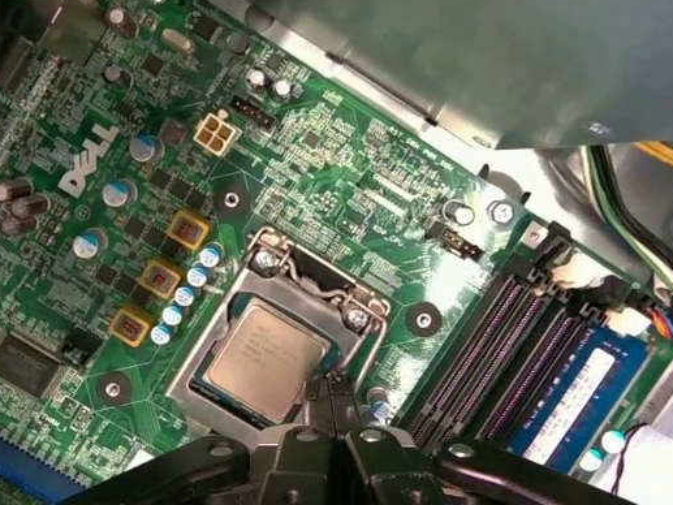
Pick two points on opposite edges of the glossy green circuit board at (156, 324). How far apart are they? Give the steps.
Actual span ≈ 15.8 cm
Opposite edges: (63, 472), (316, 74)
Apparent span = sqrt((316 - 63)^2 + (472 - 74)^2) = 472 px
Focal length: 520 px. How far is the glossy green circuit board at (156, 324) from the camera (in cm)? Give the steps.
Depth = focal length * actual span / apparent span = 520 * 15.8 / 472 = 17.4 cm
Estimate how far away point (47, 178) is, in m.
0.167
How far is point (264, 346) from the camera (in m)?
0.166
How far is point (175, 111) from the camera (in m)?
0.166
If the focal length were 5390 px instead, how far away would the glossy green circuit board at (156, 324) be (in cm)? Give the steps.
Depth = focal length * actual span / apparent span = 5390 * 15.8 / 472 = 180.4 cm
